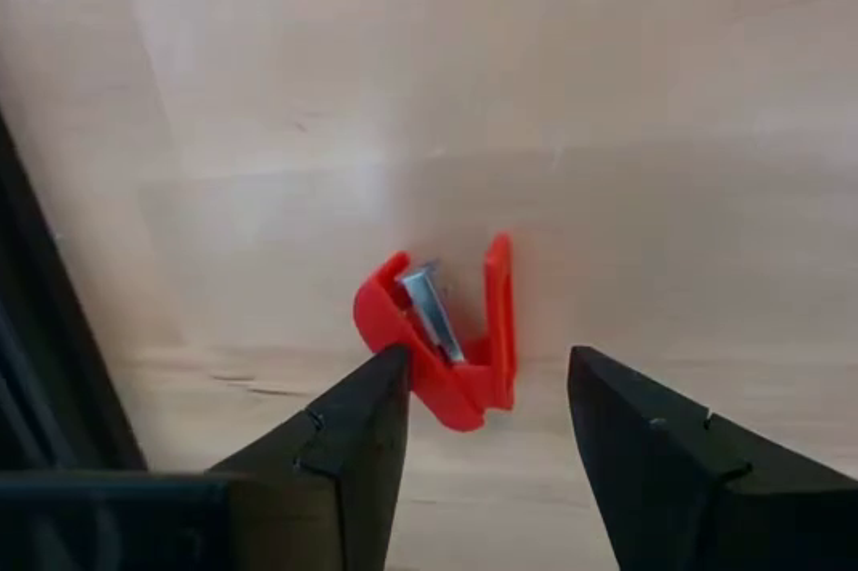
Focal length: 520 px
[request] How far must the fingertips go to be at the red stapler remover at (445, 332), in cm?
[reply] 1.3cm
